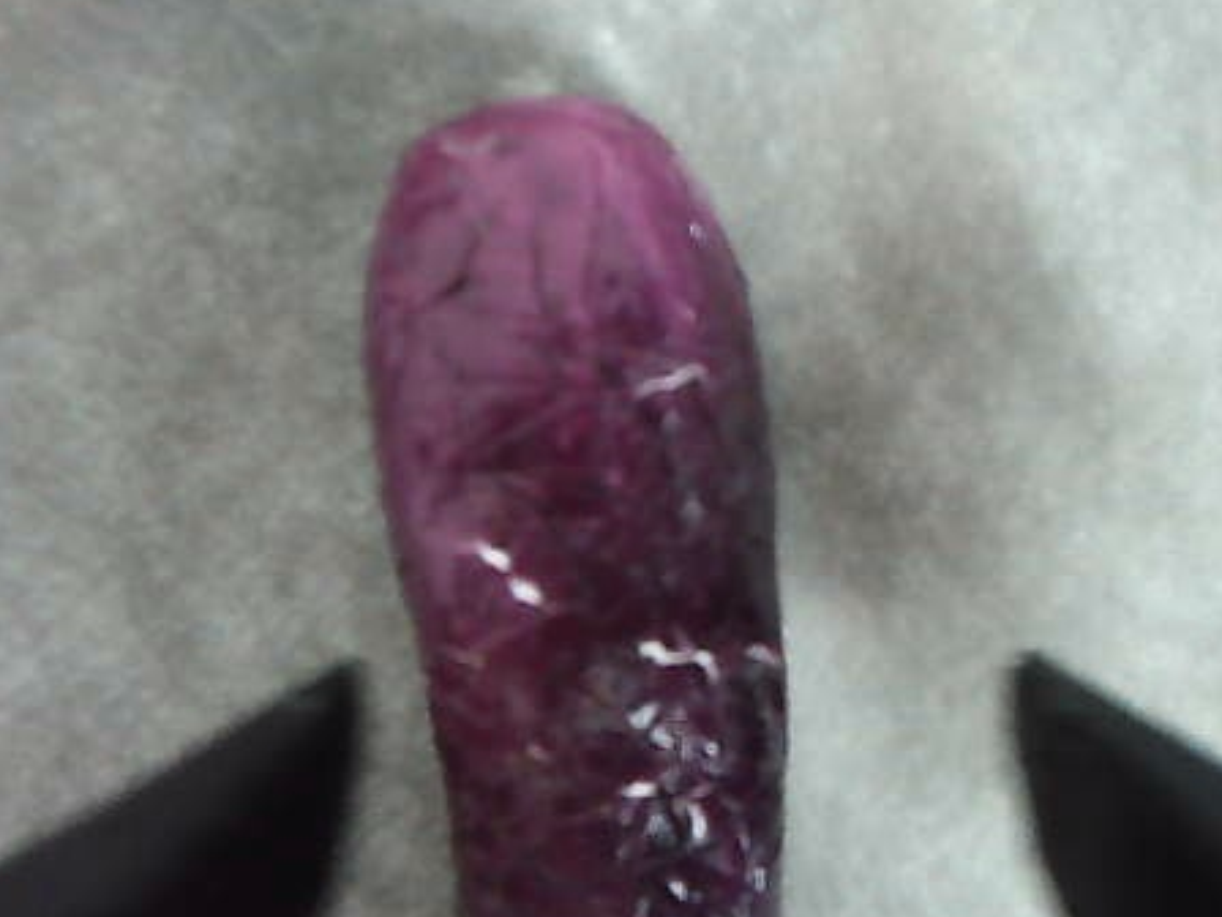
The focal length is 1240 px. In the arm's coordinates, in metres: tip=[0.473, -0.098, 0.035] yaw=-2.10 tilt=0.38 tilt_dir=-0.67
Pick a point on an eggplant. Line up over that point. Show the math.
Eggplant: pixel (587, 694)
Going straight down, the gripper lands at: (685, 697)
Error right in the picture: about -0.011 m
Error up in the picture: about 0.004 m
Picture right, in the arm's axes = (cos(yaw), sin(yaw)) = (cos(-2.10), sin(-2.10)) = (-0.505, -0.863)
Picture up, in the arm's axes = (-sin(yaw), cos(yaw)) = (0.863, -0.505)
Move = error right * picture right + error up * picture up = -0.011 * (-0.505, -0.863) + 0.004 * (0.863, -0.505) = (0.009, 0.007) m
New position = tip + move = (0.473, -0.098) + (0.009, 0.007) = (0.482, -0.091) m
Length of the move = sqrt(0.009^2 + 0.007^2) = 0.011 m
Lined up already (within 0.02 m)? 0.011 < 0.02, so yes
